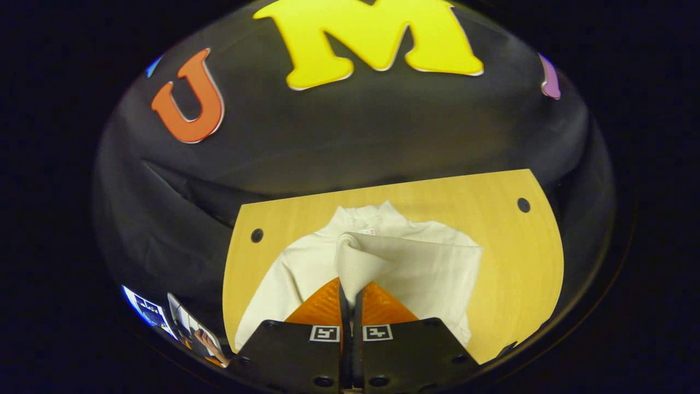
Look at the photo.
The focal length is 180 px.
What distance is the sleeve at pixel (356, 257) from the camera at?
1. 62 mm 2. 14 mm 3. 29 mm 4. 132 mm
4

Report the depth value at the spot at pixel (367, 74).
1. 126 mm 2. 252 mm
2

Between the spot at pixel (436, 118) and the spot at pixel (476, 164), which is nearer the lens?
1. the spot at pixel (436, 118) 2. the spot at pixel (476, 164)
1

